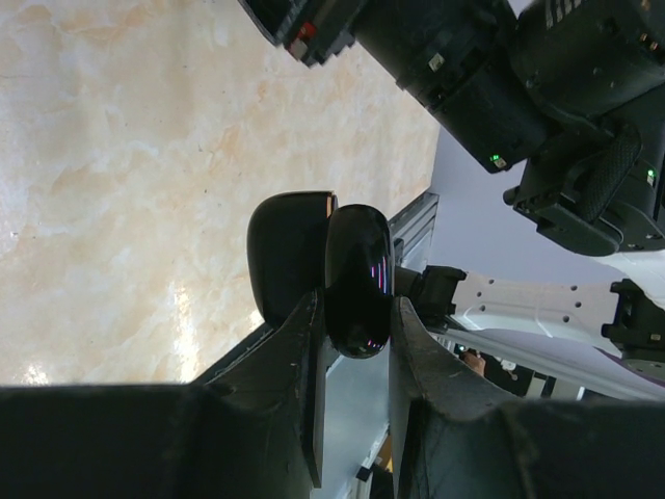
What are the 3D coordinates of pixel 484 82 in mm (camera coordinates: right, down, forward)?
(70, -77, 202)

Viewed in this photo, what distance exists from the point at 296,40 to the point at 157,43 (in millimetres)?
80

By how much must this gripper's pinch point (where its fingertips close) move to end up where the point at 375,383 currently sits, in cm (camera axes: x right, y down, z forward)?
(7.5, 23.5, 70.2)

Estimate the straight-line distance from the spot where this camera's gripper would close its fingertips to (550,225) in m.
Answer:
0.14

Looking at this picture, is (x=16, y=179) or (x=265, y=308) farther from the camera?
(x=16, y=179)

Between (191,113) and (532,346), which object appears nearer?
(191,113)

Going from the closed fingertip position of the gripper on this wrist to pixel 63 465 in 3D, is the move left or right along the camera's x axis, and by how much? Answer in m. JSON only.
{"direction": "left", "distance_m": 0.027}

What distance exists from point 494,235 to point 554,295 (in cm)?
41.6

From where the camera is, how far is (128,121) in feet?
0.79

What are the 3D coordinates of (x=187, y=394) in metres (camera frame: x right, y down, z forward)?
(-0.013, 0.013, 0.041)

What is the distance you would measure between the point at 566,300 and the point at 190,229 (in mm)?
386

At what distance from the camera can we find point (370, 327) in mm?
134

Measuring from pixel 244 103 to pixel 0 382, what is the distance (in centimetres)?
21.6

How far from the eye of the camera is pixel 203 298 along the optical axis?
1.106ft

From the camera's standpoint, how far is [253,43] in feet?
1.01

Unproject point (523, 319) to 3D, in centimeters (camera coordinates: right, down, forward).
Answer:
(21.5, 7.9, 49.4)

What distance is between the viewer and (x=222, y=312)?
1.197 ft

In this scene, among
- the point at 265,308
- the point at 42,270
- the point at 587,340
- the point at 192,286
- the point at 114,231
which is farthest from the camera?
the point at 587,340

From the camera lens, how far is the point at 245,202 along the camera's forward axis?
0.35 meters

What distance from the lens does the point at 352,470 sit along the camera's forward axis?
0.87 metres

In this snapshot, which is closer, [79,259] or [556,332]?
[79,259]

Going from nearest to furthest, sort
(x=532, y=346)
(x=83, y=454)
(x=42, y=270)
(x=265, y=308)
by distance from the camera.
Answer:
(x=83, y=454) < (x=265, y=308) < (x=42, y=270) < (x=532, y=346)

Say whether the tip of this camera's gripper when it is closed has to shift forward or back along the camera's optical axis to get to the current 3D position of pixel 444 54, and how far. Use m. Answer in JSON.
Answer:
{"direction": "forward", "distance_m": 0.054}

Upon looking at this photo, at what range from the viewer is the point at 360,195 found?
0.55 metres

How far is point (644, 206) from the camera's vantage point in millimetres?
215

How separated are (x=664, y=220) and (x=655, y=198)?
0.050ft
